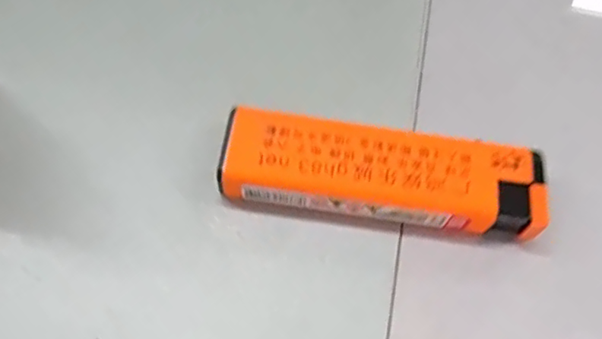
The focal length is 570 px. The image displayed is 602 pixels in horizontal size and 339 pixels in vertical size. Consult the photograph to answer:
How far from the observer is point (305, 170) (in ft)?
0.461

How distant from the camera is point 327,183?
14.0 centimetres

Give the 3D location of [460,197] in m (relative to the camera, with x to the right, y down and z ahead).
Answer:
(0.039, 0.007, 0.139)

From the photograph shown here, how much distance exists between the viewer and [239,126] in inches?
5.58

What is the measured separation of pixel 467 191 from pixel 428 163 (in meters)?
0.012

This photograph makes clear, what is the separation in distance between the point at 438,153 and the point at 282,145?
3.9 centimetres

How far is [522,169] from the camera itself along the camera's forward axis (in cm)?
14.3

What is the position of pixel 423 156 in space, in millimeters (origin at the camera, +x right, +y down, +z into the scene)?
(31, -3, 143)

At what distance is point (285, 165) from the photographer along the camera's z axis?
140mm

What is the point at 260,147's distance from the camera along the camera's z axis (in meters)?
0.141

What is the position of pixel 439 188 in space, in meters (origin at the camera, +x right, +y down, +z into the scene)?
(0.034, 0.005, 0.139)

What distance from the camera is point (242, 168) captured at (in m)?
0.140

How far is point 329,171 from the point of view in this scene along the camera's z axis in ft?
0.460

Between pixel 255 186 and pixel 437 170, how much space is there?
0.148 feet

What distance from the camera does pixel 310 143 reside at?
14.2 centimetres

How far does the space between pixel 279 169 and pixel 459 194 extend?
0.044 metres
